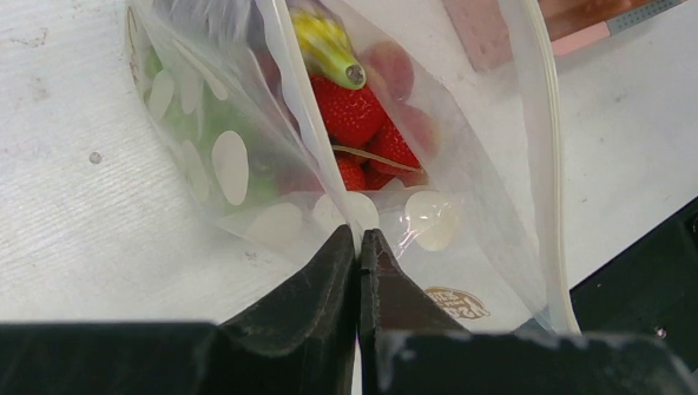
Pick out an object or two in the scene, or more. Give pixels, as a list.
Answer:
- zipper strip (554, 125)

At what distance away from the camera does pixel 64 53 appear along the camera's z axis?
30.7 centimetres

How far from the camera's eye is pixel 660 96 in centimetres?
45.4

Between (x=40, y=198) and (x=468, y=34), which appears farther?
(x=468, y=34)

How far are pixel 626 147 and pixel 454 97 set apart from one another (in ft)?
0.583

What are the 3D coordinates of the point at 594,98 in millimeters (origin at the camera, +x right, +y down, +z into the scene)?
(215, -87, 429)

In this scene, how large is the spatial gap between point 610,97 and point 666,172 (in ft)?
0.298

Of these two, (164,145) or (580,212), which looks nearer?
(164,145)

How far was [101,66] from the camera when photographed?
1.026ft

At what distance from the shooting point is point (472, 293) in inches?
14.94

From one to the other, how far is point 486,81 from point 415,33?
0.069 m

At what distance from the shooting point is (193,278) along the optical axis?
1.051 ft

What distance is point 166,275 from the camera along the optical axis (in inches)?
12.43

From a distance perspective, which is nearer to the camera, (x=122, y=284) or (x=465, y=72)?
(x=122, y=284)

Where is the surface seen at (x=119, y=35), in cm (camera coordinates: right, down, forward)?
(-14.0, -10.0, 31.7)

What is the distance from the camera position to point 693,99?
0.468 metres

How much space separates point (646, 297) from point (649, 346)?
0.467m

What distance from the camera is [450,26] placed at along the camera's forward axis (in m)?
0.390
